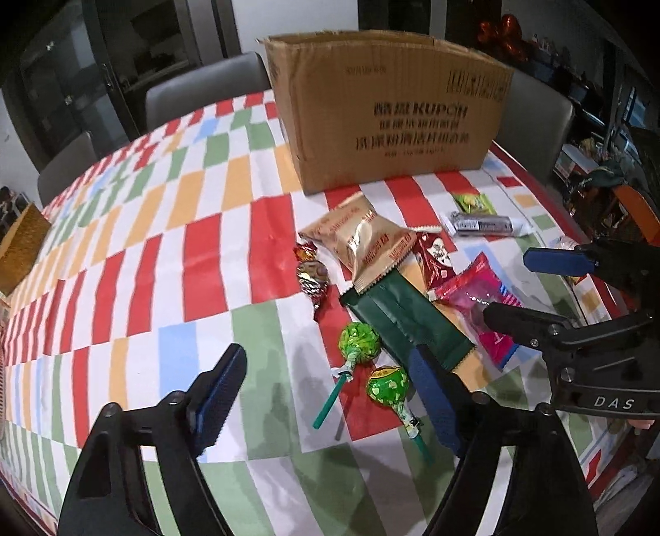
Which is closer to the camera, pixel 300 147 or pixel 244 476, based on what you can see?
pixel 244 476

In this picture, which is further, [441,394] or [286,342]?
[286,342]

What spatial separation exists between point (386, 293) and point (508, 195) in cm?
22.3

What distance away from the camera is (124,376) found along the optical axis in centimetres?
15.5

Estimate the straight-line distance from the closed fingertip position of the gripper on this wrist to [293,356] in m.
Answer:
0.043

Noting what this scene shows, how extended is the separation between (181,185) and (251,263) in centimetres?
18.7

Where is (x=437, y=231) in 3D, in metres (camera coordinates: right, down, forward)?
(0.094, -0.042, 0.198)

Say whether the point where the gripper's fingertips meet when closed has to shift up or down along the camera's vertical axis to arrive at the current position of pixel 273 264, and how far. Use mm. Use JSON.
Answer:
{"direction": "up", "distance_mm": 48}

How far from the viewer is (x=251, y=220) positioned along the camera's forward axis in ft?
0.758

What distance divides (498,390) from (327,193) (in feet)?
0.759

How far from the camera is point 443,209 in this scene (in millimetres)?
226

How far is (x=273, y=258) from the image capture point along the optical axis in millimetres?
206

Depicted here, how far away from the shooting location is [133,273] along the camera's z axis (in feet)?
0.691

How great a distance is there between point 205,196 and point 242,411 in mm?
233

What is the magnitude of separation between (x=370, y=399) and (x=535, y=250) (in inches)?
6.16

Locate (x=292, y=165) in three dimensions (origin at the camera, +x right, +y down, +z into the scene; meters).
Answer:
(-0.041, -0.136, 0.275)

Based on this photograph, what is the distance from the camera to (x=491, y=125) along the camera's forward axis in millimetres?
197

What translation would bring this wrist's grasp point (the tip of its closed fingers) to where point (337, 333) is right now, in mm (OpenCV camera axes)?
(7, 1, 40)

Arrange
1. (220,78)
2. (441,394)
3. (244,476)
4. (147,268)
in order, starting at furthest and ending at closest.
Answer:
(220,78) > (147,268) > (244,476) > (441,394)

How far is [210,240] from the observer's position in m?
0.222

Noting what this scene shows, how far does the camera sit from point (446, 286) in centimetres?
16.5

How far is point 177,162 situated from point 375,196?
0.311 meters

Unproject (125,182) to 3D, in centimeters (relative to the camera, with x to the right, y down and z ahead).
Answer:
(-35.9, -17.4, 31.9)

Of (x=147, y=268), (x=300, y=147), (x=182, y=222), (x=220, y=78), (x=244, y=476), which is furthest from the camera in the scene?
(x=220, y=78)

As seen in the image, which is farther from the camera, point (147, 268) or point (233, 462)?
point (147, 268)

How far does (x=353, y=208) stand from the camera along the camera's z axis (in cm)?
18.4

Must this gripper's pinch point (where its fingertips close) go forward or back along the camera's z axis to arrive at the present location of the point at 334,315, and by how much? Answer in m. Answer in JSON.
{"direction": "forward", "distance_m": 0.047}
